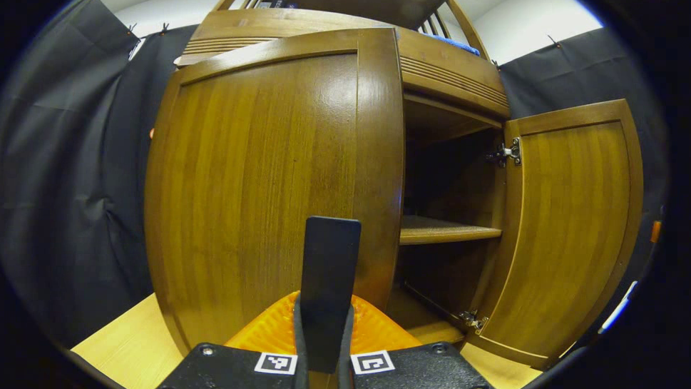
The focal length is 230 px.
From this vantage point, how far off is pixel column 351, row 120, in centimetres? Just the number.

15.7

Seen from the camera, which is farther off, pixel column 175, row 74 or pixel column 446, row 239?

pixel column 446, row 239

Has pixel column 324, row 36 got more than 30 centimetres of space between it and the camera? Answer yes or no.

No.

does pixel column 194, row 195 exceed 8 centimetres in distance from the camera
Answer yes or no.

Yes.

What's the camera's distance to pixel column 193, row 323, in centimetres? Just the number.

18.6

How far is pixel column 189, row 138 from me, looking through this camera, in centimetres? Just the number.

18.4

